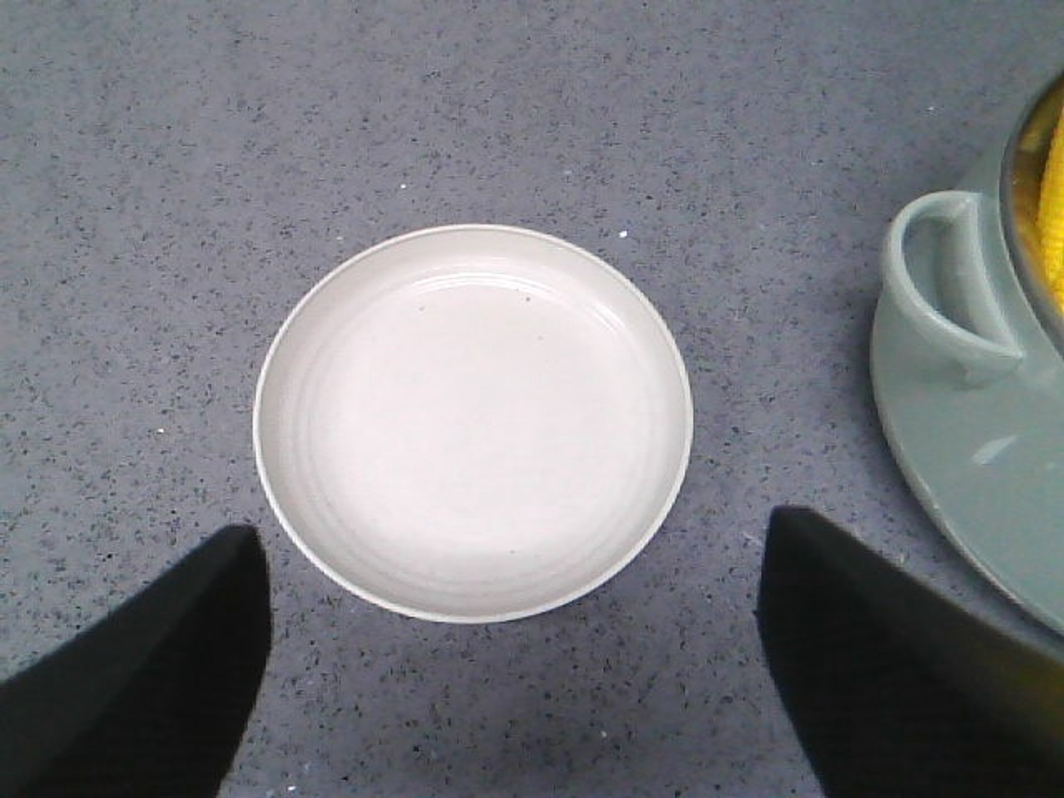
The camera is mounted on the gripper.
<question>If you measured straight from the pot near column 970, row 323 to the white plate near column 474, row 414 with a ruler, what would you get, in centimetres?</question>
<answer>20 cm</answer>
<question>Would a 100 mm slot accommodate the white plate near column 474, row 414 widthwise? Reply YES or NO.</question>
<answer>NO</answer>
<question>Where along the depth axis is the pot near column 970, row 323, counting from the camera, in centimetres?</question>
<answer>30 cm</answer>
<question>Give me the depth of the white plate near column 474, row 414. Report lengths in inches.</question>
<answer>15 in</answer>
